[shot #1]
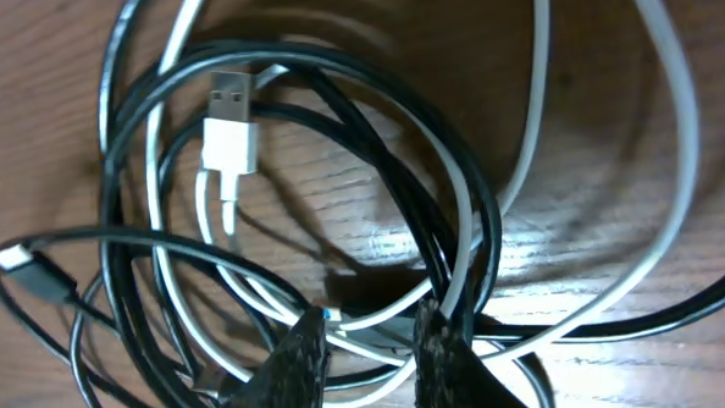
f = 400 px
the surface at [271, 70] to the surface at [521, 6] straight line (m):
0.064
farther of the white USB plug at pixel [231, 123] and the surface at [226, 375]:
surface at [226, 375]
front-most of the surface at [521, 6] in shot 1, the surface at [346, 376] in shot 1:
surface at [521, 6] in shot 1
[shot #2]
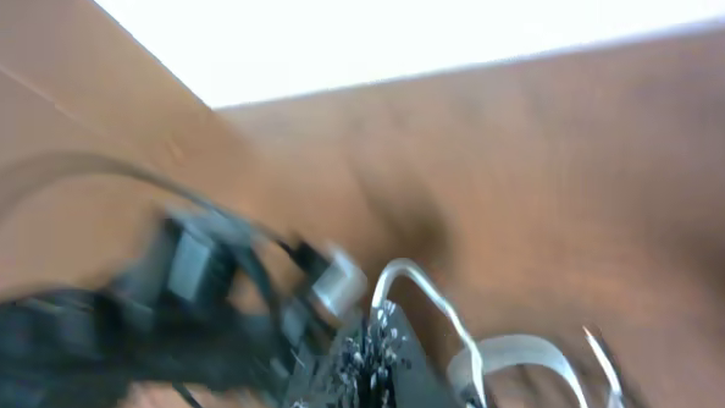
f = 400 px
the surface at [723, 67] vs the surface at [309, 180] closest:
surface at [723, 67]
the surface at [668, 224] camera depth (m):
0.344
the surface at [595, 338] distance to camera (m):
0.327
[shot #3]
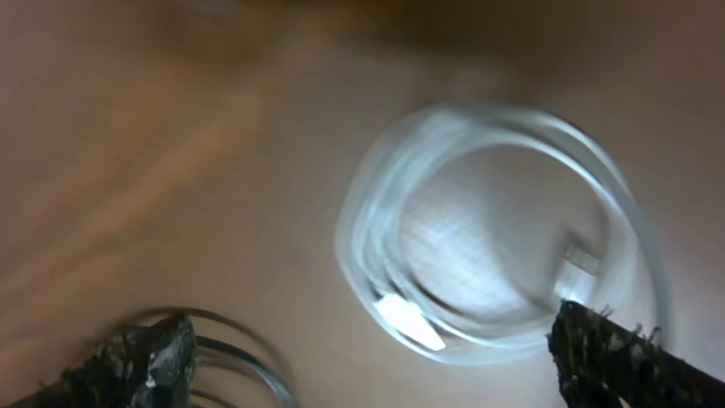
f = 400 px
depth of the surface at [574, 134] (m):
0.142
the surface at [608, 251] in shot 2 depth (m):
0.357
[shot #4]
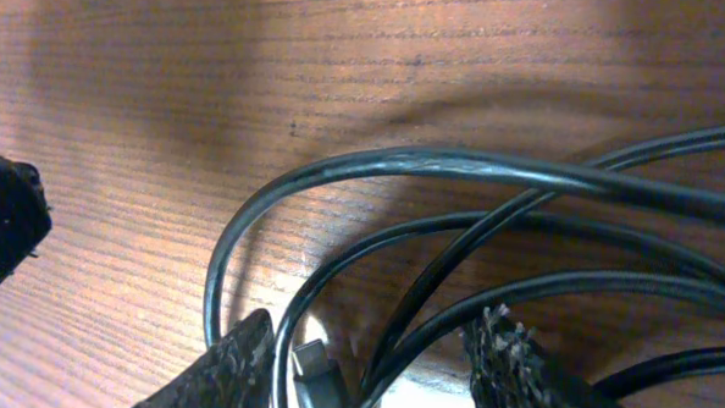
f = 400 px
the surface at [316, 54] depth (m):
0.109
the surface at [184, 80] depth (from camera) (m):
0.125
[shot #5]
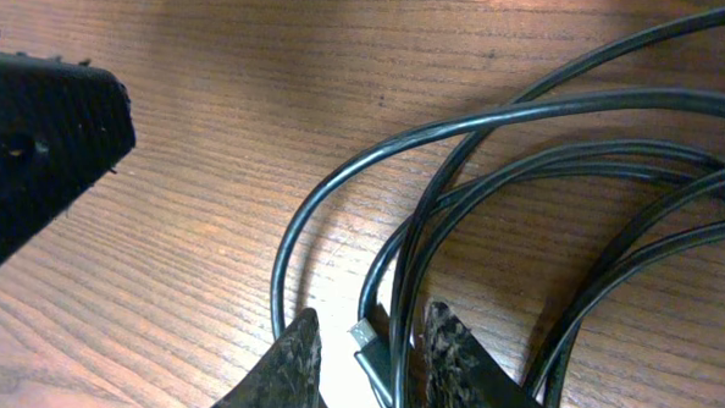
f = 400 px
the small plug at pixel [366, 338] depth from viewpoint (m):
0.131
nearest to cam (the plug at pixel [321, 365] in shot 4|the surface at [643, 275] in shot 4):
surface at [643, 275] in shot 4
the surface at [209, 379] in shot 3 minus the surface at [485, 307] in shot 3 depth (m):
0.044
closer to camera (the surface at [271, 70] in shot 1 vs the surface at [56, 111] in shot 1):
surface at [271, 70] in shot 1
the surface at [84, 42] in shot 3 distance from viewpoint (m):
0.154
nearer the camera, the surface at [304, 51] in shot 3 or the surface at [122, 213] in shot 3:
surface at [304, 51] in shot 3
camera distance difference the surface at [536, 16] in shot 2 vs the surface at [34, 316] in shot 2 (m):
0.276
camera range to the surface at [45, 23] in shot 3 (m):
0.154
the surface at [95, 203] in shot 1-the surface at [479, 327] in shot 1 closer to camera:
surface at [479, 327] in shot 1
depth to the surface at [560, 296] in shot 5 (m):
0.118
